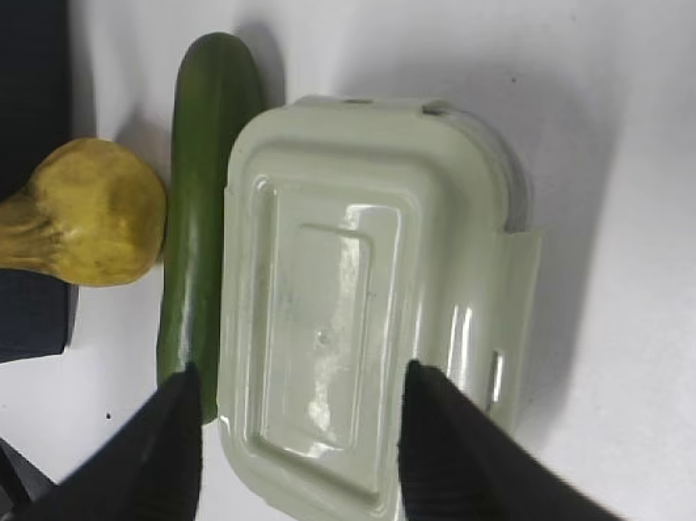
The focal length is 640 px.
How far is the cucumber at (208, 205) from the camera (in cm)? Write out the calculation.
Real span: about 13.8 cm
Edge pixels: (191, 361), (227, 34)
Span in the image = sqrt((227 - 191)^2 + (361 - 34)^2) = 329 px
Depth = focal length * real span / span in the image = 640 * 13.8 / 329 = 26.8 cm
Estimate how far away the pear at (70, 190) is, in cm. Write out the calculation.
Real span: about 6.6 cm
Edge pixels: (54, 275), (81, 139)
Span in the image = sqrt((81 - 54)^2 + (275 - 139)^2) = 139 px
Depth = focal length * real span / span in the image = 640 * 6.6 / 139 = 30.4 cm
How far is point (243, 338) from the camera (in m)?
0.226
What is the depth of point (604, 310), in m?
0.210
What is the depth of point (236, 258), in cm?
22.4
